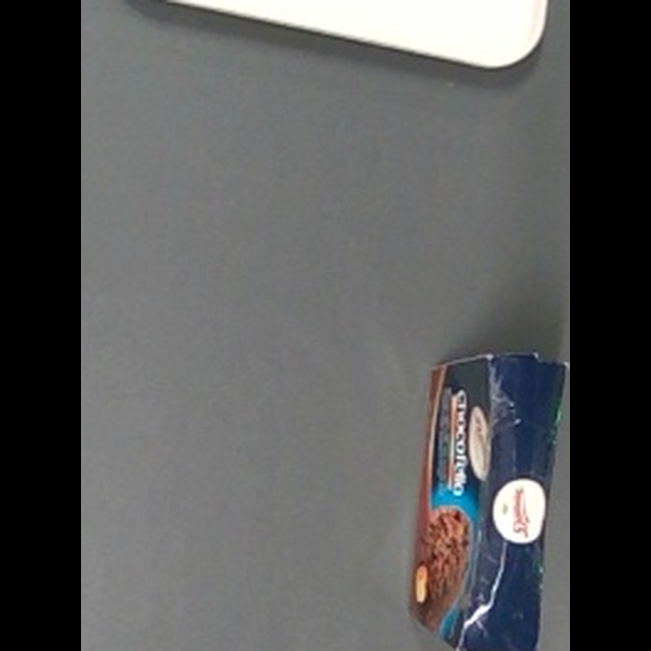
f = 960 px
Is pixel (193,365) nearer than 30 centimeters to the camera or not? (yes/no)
No.
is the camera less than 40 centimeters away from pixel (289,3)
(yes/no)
No.
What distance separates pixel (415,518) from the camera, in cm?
54.7 centimeters.
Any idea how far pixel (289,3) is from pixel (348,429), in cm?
24.1 centimeters.
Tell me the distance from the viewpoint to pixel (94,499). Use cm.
51.0 centimeters.
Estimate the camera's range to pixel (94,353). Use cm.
52.0 centimeters.
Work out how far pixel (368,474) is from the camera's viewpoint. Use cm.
54.5 centimeters.
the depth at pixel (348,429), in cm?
54.4 centimeters.
